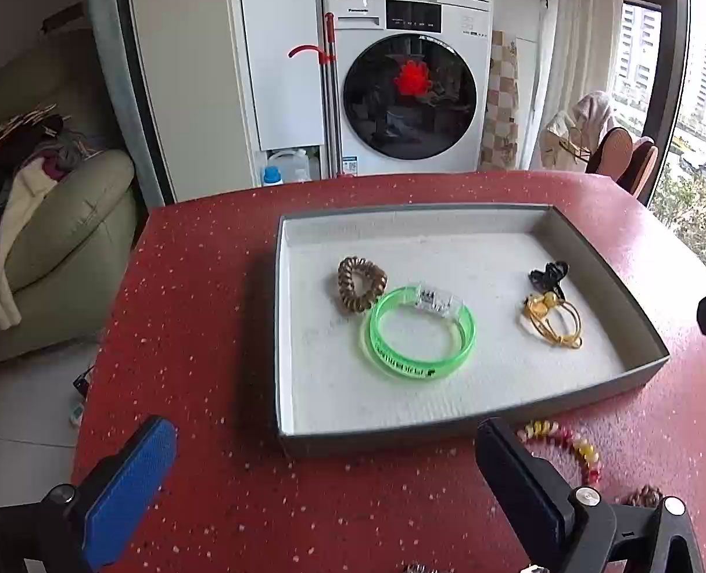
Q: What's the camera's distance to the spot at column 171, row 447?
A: approx. 0.10 metres
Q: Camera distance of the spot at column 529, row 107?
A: approx. 1.34 metres
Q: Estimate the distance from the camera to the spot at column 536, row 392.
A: approx. 0.22 metres
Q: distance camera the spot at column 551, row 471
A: approx. 0.07 metres
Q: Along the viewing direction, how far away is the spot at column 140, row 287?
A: approx. 0.30 metres
